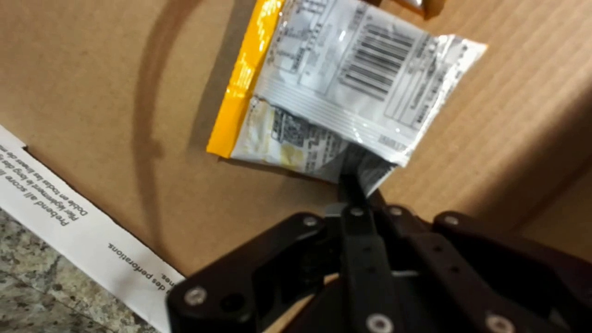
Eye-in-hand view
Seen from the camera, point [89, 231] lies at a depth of 17.7 cm.
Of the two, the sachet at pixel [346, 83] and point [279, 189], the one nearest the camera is the sachet at pixel [346, 83].
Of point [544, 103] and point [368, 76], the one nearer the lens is point [368, 76].
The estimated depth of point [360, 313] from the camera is 7.2 cm.
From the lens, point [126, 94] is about 18.4 cm away.
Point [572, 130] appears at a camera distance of 15.8 cm.
